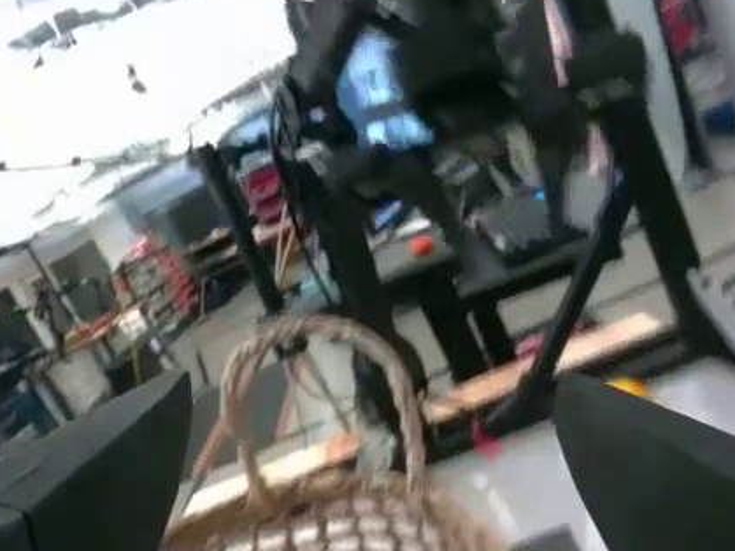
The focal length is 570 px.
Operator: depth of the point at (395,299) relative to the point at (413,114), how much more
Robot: The point at (395,299) sits deeper in the scene than the point at (413,114), by 747 millimetres.
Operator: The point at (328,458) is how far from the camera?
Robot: In camera coordinates, the point at (328,458) has a depth of 794 millimetres.
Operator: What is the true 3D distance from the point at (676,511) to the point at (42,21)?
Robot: The direct distance between the point at (676,511) and the point at (42,21) works out to 3980 millimetres.
